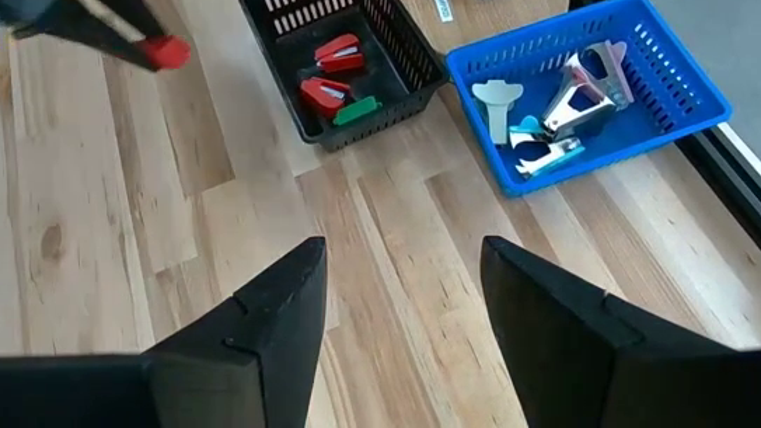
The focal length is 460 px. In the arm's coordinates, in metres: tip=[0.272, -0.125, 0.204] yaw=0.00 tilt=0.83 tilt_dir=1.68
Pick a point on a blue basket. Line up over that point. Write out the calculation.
Blue basket: at (681, 105)
Going straight down, the gripper lands at: (420, 347)
Gap right in the picture ~ 0.190 m
Gap up in the picture ~ 0.152 m
Picture right, in the arm's axes = (cos(yaw), sin(yaw)) = (cos(0.00), sin(0.00)) = (1.000, 0.000)
Picture up, in the arm's axes = (-sin(yaw), cos(yaw)) = (0.000, 1.000)
Move = gap right * picture right + gap up * picture up = 0.190 * (1.000, 0.000) + 0.152 * (0.000, 1.000) = (0.190, 0.152) m
New position = tip + move = (0.272, -0.125) + (0.190, 0.152) = (0.462, 0.027) m
Length of the move = sqrt(0.190**2 + 0.152**2) = 0.243 m
Lined up to begin with (within 0.02 m)? 0.243 >= 0.02, so no
